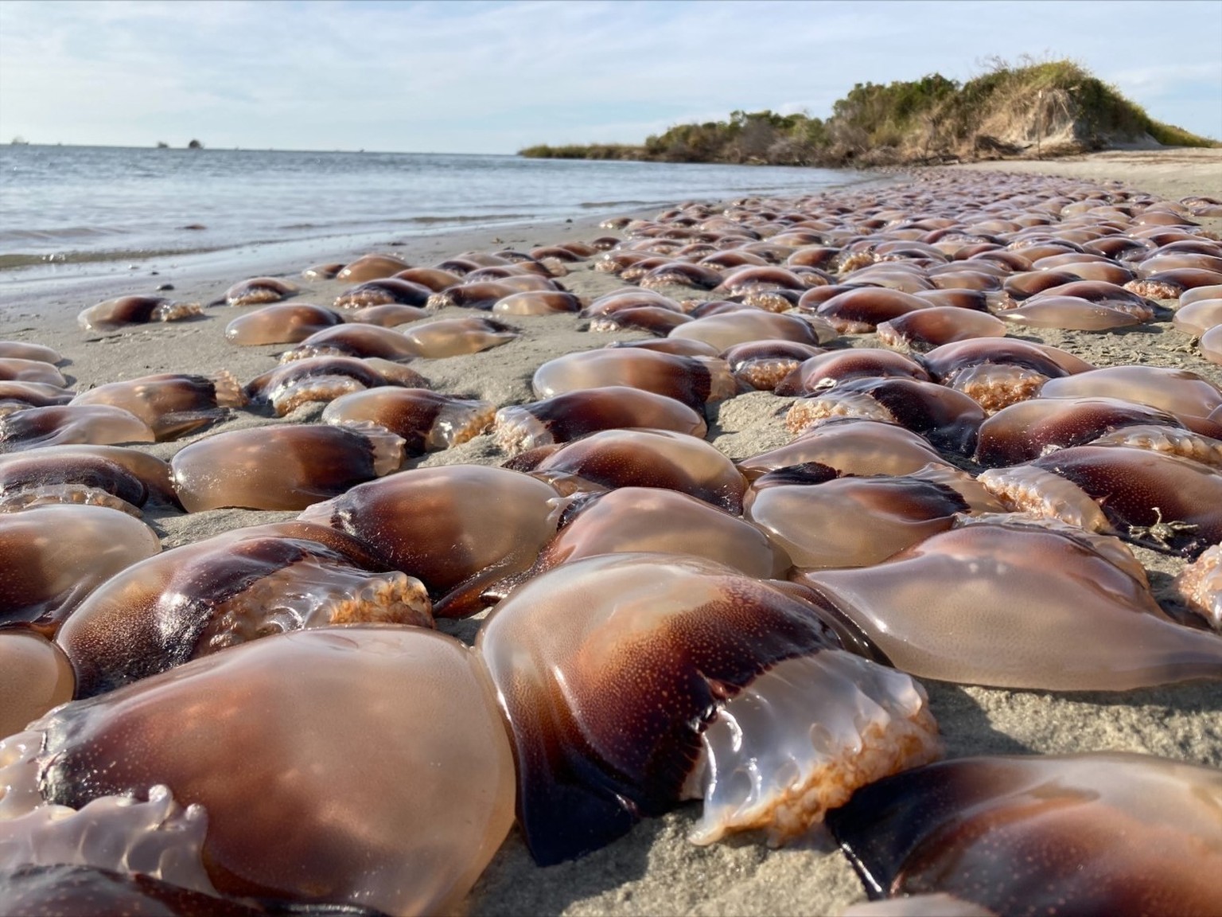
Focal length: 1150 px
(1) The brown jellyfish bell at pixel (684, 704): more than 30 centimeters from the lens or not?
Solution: yes
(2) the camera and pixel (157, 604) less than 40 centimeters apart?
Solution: no
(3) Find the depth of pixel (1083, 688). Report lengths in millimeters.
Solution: approximately 487 millimeters
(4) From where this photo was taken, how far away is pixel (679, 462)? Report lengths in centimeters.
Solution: approximately 58.8 centimeters
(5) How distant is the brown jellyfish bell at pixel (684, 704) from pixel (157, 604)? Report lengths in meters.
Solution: approximately 0.238 meters
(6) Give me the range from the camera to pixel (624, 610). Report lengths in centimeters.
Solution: approximately 48.0 centimeters
